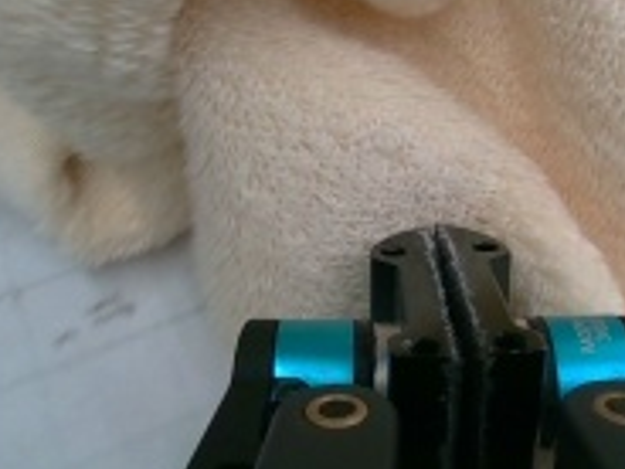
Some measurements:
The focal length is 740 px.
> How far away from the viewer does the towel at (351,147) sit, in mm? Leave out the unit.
117
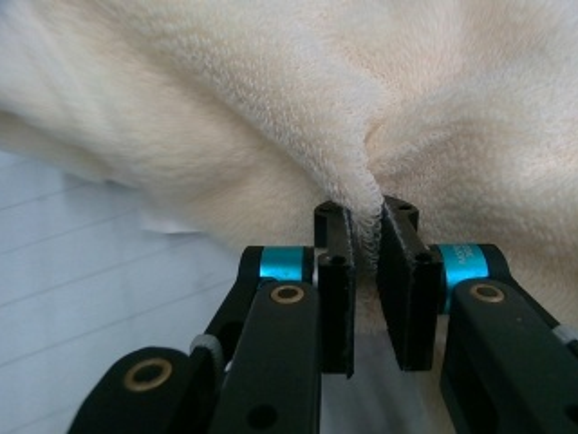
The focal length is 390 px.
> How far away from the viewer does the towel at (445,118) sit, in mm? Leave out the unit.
130
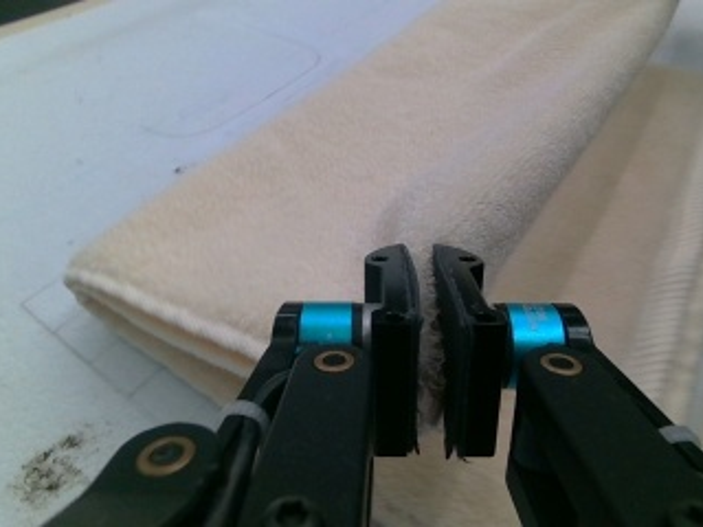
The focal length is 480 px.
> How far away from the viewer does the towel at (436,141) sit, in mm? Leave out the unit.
237
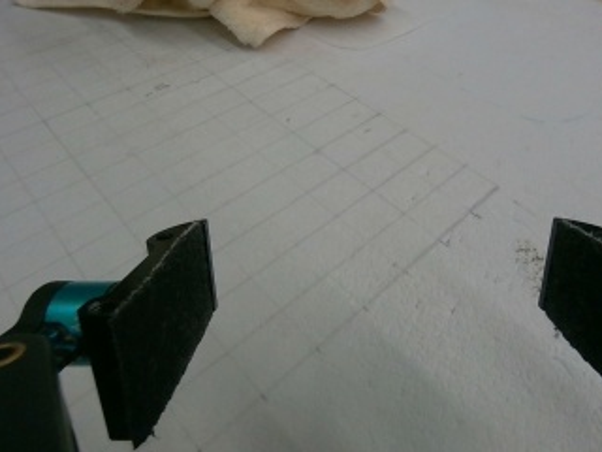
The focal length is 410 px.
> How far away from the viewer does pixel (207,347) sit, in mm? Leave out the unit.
144
